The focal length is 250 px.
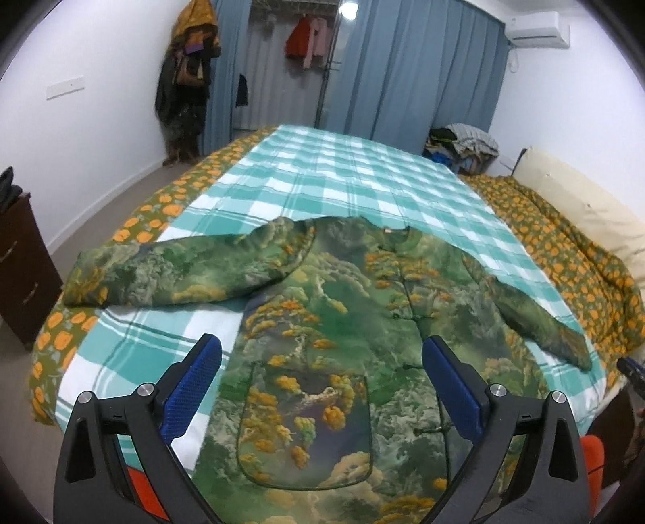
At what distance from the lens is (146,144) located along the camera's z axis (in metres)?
1.55

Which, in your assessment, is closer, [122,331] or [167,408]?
[167,408]

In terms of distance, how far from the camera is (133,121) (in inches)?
49.97

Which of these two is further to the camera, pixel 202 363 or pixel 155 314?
pixel 155 314

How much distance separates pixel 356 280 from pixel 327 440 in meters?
0.28

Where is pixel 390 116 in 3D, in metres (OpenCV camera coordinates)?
(0.656, -1.406, 1.971)

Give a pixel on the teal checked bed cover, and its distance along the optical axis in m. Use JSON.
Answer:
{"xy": [347, 177], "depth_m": 0.894}

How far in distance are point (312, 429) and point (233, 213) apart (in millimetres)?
494

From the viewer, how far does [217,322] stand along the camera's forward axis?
329mm

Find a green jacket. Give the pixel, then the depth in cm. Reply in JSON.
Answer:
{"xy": [339, 323], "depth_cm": 34.5}

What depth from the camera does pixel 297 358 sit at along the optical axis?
0.917ft

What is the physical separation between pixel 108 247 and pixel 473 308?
74.1 centimetres

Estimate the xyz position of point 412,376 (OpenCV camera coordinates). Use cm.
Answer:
(11.9, 14.4, 28.4)

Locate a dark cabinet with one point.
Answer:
(20,266)

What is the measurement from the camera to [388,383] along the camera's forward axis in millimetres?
272

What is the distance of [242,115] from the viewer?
310.4 centimetres

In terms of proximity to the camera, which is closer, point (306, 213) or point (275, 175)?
point (306, 213)

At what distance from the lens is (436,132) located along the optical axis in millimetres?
2039

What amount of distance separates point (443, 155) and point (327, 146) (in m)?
1.57

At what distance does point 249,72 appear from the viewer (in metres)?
2.68
